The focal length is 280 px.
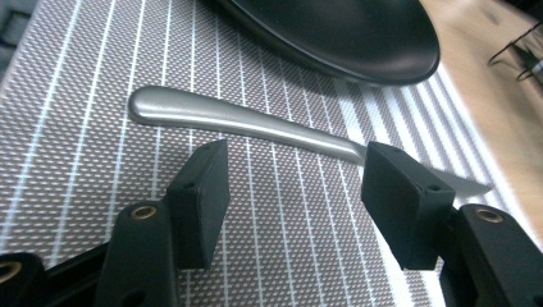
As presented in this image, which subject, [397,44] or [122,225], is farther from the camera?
[397,44]

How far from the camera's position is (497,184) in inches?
7.92

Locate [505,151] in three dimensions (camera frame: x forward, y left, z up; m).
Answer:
(0.232, -0.196, 0.002)

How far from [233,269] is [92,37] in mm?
119

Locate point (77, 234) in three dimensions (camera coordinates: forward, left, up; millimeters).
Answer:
(88, 62, -26)

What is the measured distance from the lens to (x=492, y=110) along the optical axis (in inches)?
10.28

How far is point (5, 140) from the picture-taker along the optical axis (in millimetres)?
93

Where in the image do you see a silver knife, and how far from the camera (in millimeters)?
(256, 125), 133 millimeters

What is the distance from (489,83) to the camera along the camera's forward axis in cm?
29.2

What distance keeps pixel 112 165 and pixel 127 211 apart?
1.75 inches

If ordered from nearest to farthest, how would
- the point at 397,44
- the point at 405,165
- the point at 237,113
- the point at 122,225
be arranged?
the point at 122,225 < the point at 405,165 < the point at 237,113 < the point at 397,44

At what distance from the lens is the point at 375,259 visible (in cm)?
12.8

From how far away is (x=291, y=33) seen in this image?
6.70 inches

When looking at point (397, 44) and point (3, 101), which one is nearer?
point (3, 101)

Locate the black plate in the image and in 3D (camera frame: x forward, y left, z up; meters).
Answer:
[333, 32], at (0.198, -0.044, 0.087)

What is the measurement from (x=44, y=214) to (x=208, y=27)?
12.2 centimetres

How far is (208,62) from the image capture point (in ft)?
0.480

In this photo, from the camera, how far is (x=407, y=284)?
0.128 m

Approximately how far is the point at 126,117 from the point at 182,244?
68mm
